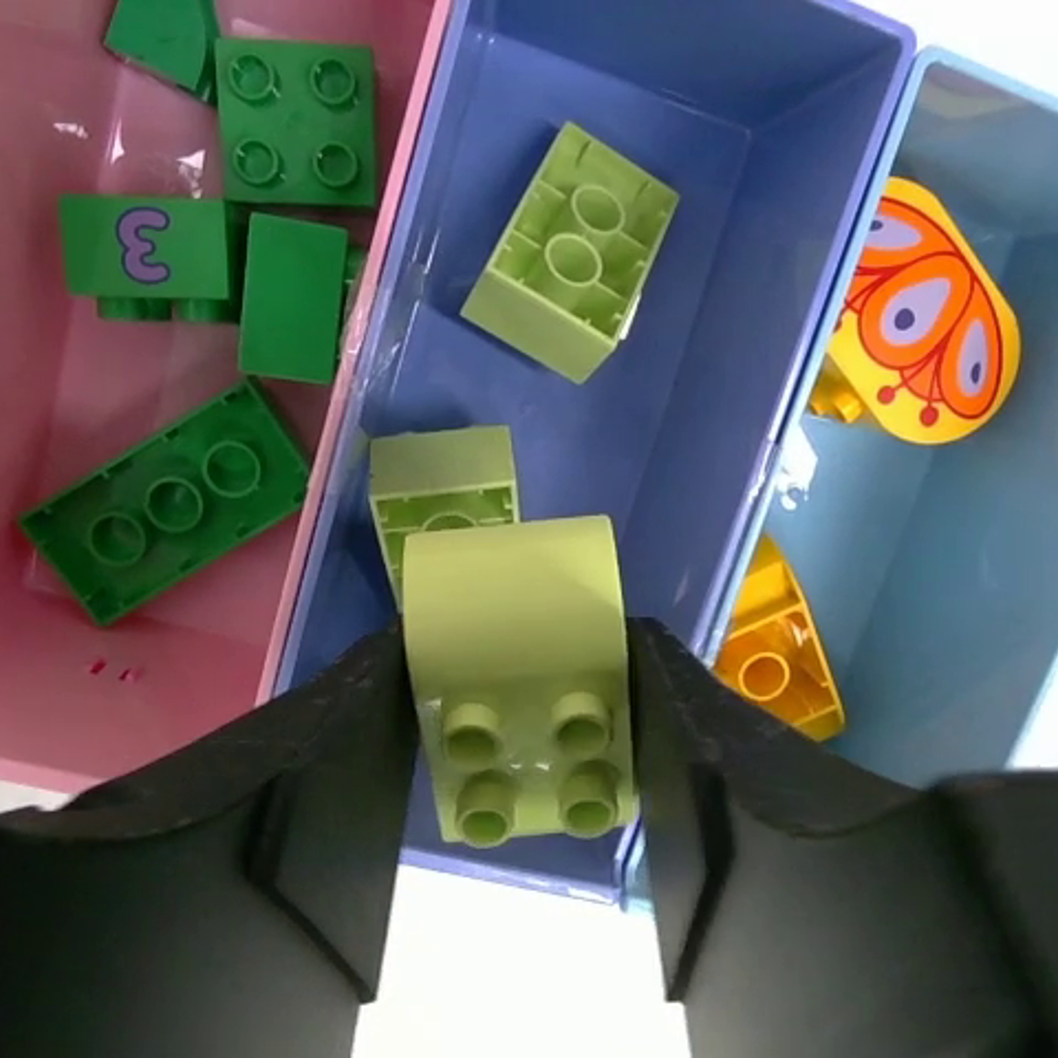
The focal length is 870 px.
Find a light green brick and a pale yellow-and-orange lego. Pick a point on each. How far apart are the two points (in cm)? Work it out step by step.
Light green brick: at (514, 607), depth ≈ 12.6 cm
Pale yellow-and-orange lego: at (926, 342), depth ≈ 18.9 cm
Offset across the image ≈ 10.3 cm
Depth offset = 18.9 - 12.6 = 6.3 cm
Distance = sqrt(offset across the image^2 + depth offset^2) = sqrt(10.3^2 + 6.3^2) = 12.1 cm
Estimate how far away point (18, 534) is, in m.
0.199
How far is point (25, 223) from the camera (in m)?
0.166
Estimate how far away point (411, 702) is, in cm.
14.5
